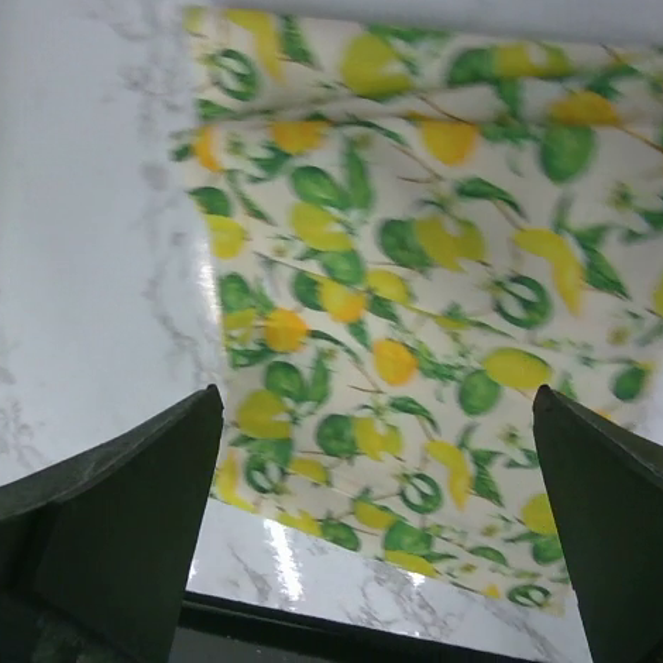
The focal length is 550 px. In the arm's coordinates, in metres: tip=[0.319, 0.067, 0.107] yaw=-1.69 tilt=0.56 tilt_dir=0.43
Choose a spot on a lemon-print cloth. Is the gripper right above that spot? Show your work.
Lemon-print cloth: pixel (452, 219)
Going straight down, the gripper lands at: (432, 316)
Error right in the image ≈ 0.008 m
Error up in the image ≈ 0.038 m
Image right, in the arm's axes = (cos(yaw), sin(yaw)) = (cos(-1.69), sin(-1.69)) = (-0.119, -0.993)
Image up, in the arm's axes = (-sin(yaw), cos(yaw)) = (0.993, -0.119)
Move = error right × image right + error up × image up = 0.008 × (-0.119, -0.993) + 0.038 × (0.993, -0.119) = (0.037, -0.012) m
Goal = tip + move = (0.319, 0.067) + (0.037, -0.012) = (0.356, 0.055) m
Distance to move = √(0.037² + (-0.012)²) = 0.039 m
Lined up (within 0.02 m)? 0.039 ≥ 0.02, so no
